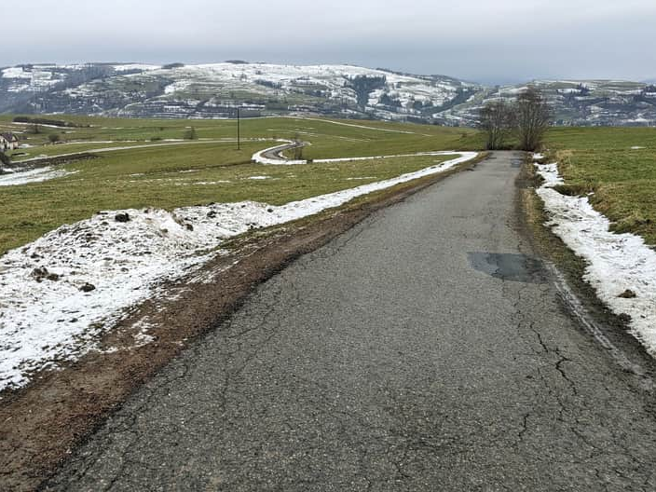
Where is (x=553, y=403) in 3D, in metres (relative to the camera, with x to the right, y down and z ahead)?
(2.76, 1.93, 5.41)

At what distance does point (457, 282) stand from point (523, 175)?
2880cm

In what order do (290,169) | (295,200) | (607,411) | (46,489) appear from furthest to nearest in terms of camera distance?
1. (290,169)
2. (295,200)
3. (607,411)
4. (46,489)

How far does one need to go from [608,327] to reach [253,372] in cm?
604

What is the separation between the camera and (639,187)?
23.1 metres

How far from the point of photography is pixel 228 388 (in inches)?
228

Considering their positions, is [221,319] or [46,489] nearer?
[46,489]

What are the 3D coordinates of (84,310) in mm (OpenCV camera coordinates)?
(-4508, 1200, 8598)

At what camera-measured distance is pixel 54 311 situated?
8.57 meters

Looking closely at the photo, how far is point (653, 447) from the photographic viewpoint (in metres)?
4.60

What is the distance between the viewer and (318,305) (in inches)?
343

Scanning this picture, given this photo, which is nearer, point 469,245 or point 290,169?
point 469,245

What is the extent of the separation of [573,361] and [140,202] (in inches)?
940

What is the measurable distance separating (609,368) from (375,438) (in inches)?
151

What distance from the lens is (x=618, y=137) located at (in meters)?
75.3

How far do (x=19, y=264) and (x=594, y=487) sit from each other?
11948 mm

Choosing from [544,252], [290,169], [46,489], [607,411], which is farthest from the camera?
[290,169]

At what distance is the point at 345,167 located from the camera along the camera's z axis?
51.9 m

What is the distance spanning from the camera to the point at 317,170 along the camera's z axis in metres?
50.1

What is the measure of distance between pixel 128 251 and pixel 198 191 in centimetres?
1983

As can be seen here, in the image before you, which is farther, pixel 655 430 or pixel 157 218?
pixel 157 218

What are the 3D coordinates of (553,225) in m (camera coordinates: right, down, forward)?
(8.18, -0.73, 16.08)

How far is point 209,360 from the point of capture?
6.56 m
